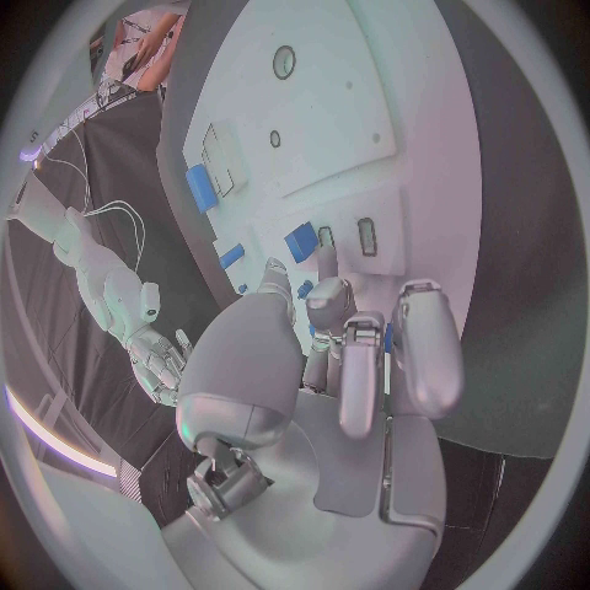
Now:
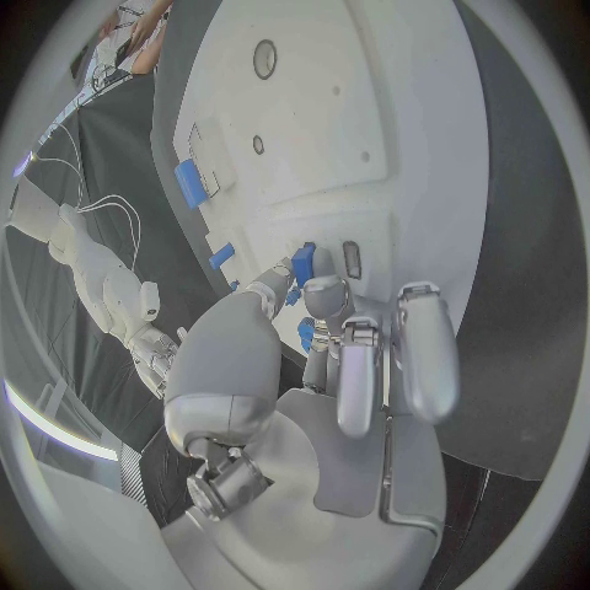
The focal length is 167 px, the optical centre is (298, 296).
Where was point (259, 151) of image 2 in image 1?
[276, 145]
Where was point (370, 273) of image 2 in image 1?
[385, 248]
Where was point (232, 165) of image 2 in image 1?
[246, 163]
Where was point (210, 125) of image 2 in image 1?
[225, 126]
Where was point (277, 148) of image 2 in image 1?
[293, 139]
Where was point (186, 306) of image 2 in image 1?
[189, 321]
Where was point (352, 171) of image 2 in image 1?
[364, 152]
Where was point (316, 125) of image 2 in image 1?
[331, 116]
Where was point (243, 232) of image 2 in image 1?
[254, 231]
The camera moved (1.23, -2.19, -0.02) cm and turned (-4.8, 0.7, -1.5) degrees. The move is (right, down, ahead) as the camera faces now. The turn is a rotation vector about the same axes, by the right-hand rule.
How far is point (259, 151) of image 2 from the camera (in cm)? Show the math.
Match in image 1: (276, 145)
Lens distortion: too large to triangulate
Depth ~ 10.8 cm
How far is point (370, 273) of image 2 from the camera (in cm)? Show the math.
Match in image 1: (385, 248)
Lens distortion: too large to triangulate
Depth ~ 10.4 cm
